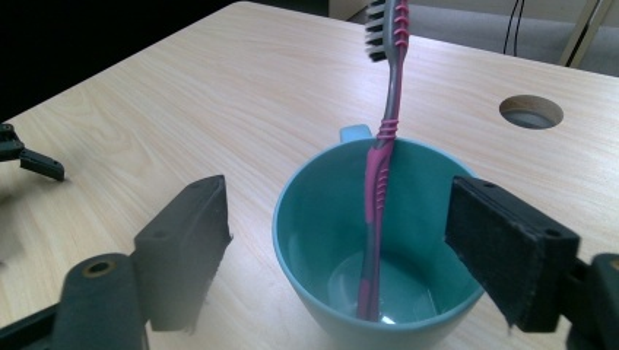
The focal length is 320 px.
[request] How far would I have to move to get from the spot at column 259, row 187 to the mug located at column 314, row 219 in a straight line? Give it in cm. No need to be exact. Just the number.
[reply] 12
[request] How far would I have to move to get from the spot at column 56, row 254 to the spot at column 479, row 64 in a straight line? Give it in cm. No need to be exact. Just the number.
[reply] 45
[request] How far would I have to move to get from the spot at column 406, row 78 to the spot at column 507, row 244 in a straight line? Give it in cm. No need to be exact. Just the number.
[reply] 31
